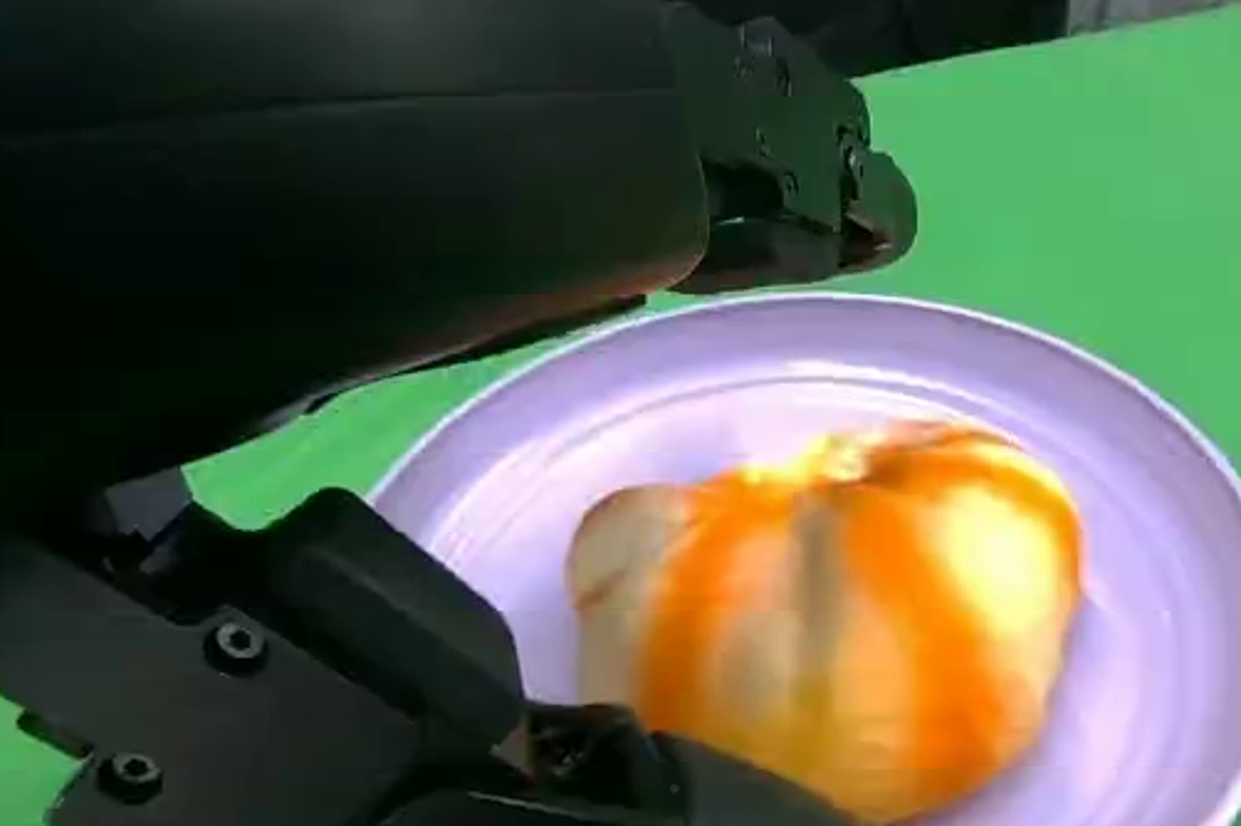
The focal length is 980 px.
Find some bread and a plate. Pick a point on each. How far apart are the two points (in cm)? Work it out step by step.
Bread: at (844, 609), depth ≈ 16.4 cm
Plate: at (1187, 730), depth ≈ 18.0 cm
Offset across the image ≈ 7.0 cm
Depth offset = 18.0 - 16.4 = 1.6 cm
Distance = √(offset across the image² + depth offset²) = √(7.0² + 1.6²) = 7.2 cm
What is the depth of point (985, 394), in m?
0.258
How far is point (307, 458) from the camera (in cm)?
29.1
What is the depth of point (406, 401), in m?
0.310
